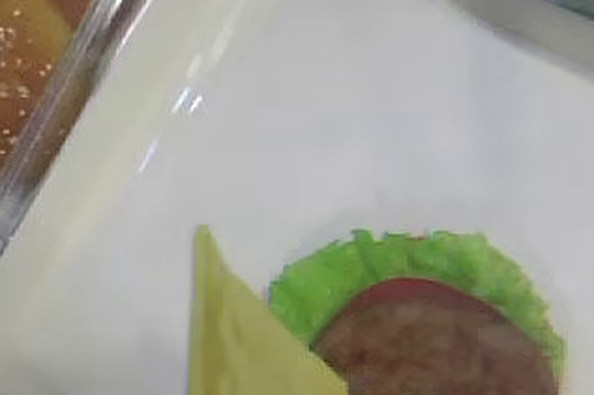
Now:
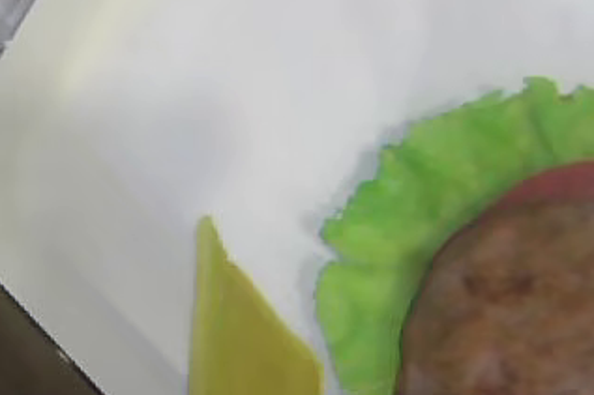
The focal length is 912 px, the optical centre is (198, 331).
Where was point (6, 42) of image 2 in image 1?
[9, 237]
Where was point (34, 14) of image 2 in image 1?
[29, 216]
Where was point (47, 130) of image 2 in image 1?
[41, 297]
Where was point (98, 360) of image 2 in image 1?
out of view
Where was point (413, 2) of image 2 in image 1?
[286, 190]
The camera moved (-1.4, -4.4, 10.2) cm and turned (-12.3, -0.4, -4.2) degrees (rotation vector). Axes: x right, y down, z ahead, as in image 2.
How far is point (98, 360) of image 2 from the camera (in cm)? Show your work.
Same point in image 1: out of view, so can't triangulate
Estimated depth ≈ 29.8 cm
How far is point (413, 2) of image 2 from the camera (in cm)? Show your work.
Same point in image 1: (286, 190)
Lens distortion: small
Corrected for the turn = (286, 190) rotated by (12.3, 0.4, 4.2) degrees = (316, -13)
Disparity in x = 316 - 413 = -97 px
Pixels from centre = 316 - 198 = 118 px
Depth = (focal length · move right - pixels from centre · move ahead) / disparity = (912 · (-1.4) - 118 · 10.2) / (-97) = (-1276.8 - 1203.6) / (-97) = -2480.4 / (-97) = 25.6 cm
